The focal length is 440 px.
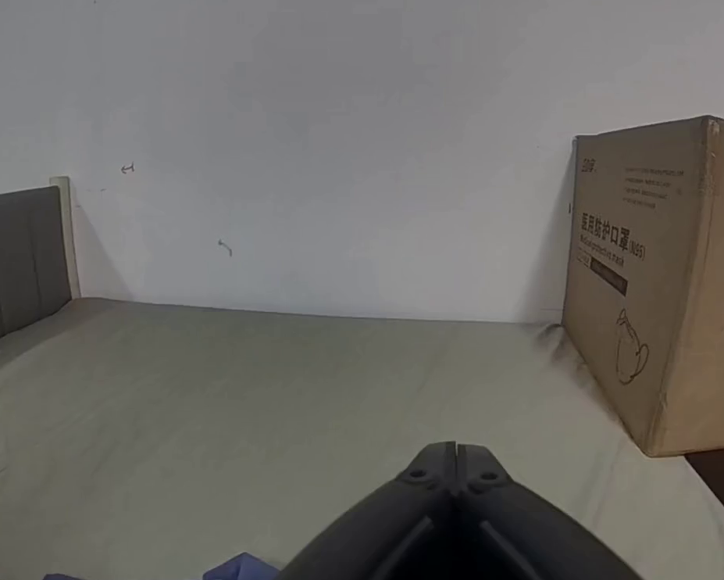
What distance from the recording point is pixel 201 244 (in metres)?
1.229

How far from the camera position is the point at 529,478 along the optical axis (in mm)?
532

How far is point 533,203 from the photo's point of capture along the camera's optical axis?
1052 millimetres

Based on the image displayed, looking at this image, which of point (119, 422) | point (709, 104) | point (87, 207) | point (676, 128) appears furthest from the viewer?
point (87, 207)

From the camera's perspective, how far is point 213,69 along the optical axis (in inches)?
42.90

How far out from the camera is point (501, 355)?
0.926 meters

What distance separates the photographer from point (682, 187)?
47.7 centimetres

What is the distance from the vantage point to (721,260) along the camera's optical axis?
0.442 meters

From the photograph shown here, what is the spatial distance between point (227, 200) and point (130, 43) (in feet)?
1.951

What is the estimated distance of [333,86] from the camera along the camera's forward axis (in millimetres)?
1054

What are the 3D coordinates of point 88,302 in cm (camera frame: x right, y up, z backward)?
(-87.4, -4.9, -126.8)

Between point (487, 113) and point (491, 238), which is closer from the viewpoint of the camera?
point (487, 113)

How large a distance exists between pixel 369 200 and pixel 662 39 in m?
0.906

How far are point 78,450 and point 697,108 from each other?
1545 mm

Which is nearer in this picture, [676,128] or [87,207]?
[676,128]

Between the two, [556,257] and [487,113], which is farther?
[556,257]

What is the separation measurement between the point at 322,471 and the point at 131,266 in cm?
102.2

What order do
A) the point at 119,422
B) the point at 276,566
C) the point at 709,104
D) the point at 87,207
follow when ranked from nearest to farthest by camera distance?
the point at 276,566, the point at 119,422, the point at 709,104, the point at 87,207

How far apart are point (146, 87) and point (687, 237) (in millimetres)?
1358

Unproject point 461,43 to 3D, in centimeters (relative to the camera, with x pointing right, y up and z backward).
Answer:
(22.6, 61.1, -97.0)

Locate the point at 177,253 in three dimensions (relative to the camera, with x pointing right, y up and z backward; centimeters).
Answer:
(-54.5, 9.9, -125.0)

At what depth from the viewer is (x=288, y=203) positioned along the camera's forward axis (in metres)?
1.156

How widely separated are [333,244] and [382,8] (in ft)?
2.049
